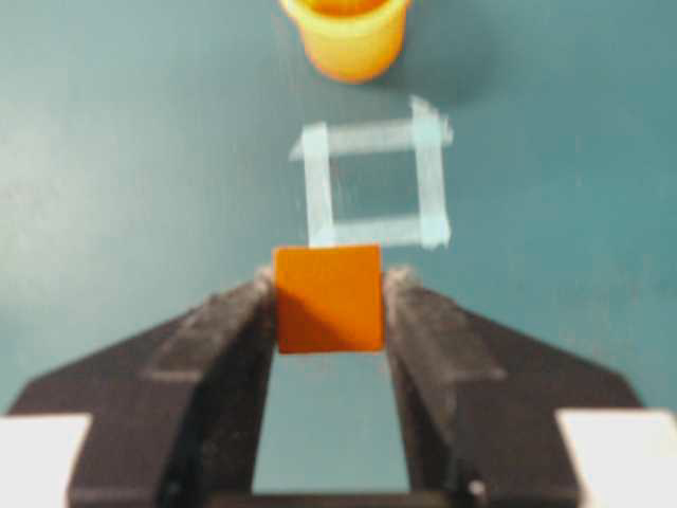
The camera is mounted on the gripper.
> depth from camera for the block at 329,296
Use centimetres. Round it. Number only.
15
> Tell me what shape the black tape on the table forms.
The tape is white; it forms a square
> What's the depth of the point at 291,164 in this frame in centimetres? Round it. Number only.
33
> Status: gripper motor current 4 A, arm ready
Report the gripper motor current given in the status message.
The gripper motor current is 4 A.
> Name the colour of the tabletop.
Teal
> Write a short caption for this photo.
Robot gripper above a taped square
